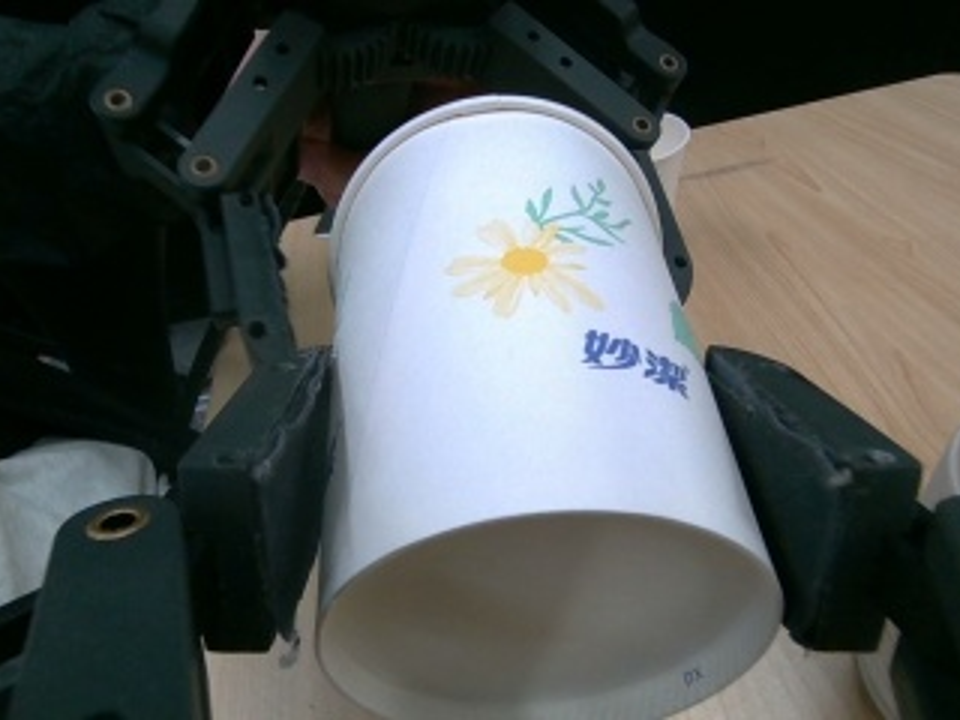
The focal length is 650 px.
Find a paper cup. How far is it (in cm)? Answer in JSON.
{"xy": [550, 589], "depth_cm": 7.0}
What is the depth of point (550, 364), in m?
0.072
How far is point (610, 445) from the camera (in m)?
0.067
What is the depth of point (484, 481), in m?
0.064
